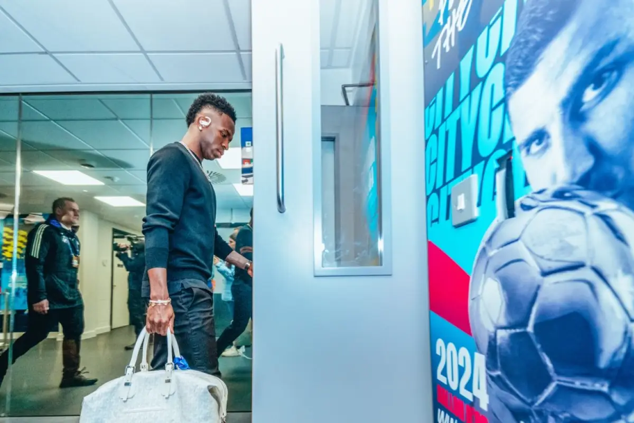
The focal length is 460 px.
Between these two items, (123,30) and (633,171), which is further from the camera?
(123,30)

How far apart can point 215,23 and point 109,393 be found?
227 cm

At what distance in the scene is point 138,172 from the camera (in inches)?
189

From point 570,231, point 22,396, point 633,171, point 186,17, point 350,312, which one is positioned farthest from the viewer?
point 22,396

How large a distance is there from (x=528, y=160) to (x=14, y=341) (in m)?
4.05

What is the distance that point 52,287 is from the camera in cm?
357

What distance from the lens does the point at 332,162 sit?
1.48 metres

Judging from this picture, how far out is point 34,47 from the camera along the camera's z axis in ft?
9.90

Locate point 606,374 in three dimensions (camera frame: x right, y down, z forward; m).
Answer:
(0.38, 0.21, 0.60)

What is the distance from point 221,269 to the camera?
153 inches

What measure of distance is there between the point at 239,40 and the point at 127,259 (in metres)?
2.28

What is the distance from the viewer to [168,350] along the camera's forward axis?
1232mm

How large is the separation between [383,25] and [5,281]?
12.8 feet

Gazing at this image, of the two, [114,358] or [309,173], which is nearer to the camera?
[309,173]

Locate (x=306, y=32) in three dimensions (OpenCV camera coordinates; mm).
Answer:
(-31, -518, 1321)

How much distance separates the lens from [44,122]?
4.06 meters

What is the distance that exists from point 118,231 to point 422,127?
139 inches

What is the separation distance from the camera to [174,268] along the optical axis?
1.56 m

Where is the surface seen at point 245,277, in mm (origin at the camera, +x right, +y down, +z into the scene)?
(-584, 541, 3748)

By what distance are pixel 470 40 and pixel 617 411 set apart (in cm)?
76

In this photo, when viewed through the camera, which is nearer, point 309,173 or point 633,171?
point 633,171

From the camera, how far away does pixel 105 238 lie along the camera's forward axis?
410cm

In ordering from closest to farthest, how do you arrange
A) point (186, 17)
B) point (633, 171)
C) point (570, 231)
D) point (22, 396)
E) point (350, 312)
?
point (633, 171), point (570, 231), point (350, 312), point (186, 17), point (22, 396)
